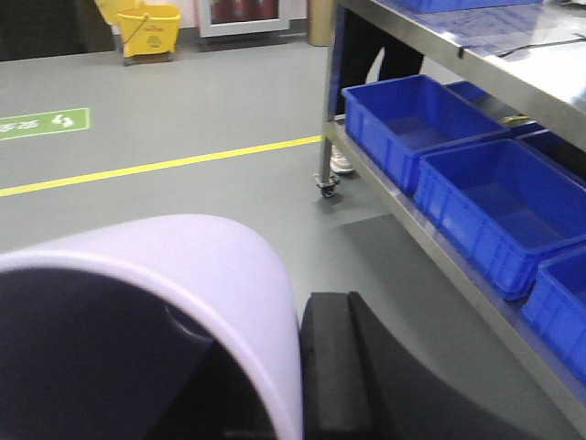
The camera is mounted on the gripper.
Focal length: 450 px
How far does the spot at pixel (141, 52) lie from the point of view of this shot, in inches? 126.7 inches
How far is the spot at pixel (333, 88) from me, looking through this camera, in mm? 1673 millimeters
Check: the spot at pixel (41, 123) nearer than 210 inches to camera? yes
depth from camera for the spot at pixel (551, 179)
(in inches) 49.6 inches
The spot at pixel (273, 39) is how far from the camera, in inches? 146.4 inches
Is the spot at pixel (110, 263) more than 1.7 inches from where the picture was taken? yes
